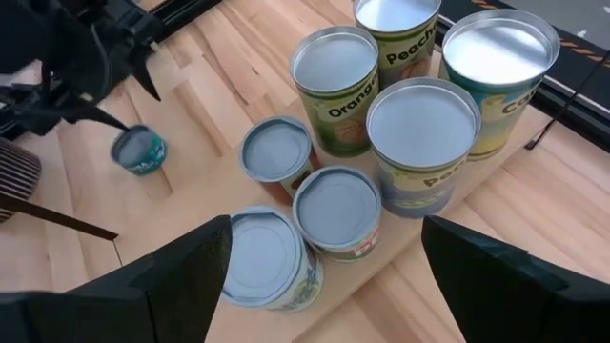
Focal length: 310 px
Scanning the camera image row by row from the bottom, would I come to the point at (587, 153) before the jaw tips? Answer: no
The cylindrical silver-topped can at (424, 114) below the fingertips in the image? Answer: no
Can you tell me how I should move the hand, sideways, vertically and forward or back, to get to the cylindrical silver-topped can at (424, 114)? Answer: 0.069 meters right, 0.021 meters up, 0.106 meters forward
